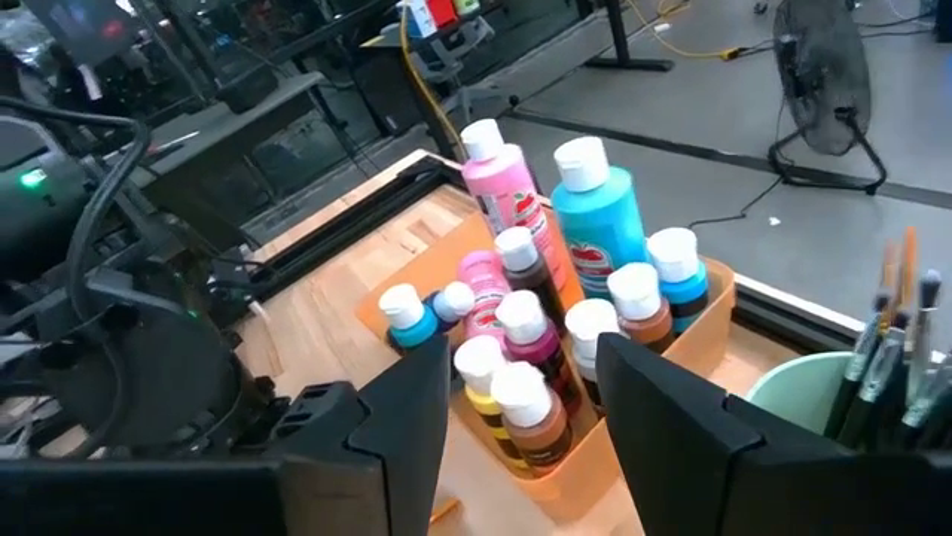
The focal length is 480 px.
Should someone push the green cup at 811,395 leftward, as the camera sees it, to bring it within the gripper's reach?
yes
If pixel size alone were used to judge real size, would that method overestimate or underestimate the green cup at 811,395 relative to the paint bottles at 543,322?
overestimate
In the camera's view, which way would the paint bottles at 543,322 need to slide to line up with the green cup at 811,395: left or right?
right
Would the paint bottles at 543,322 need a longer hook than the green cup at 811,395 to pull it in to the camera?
yes
